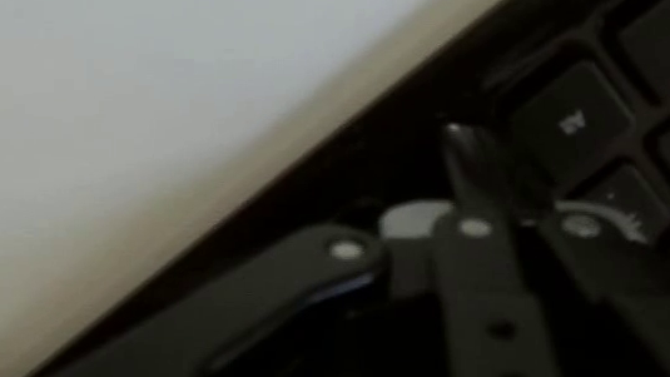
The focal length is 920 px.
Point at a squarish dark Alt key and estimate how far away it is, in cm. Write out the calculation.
Pixel: (572, 120)
Edges: (542, 90), (595, 152)
Apparent span = sqrt((595 - 542)^2 + (152 - 90)^2) = 82 px
Physical span: about 1.6 cm
Distance from the camera = focal length * physical span / apparent span = 920 * 1.6 / 82 = 18.0 cm
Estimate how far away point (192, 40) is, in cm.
17.1
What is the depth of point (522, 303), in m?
0.102
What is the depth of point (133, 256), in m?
0.182
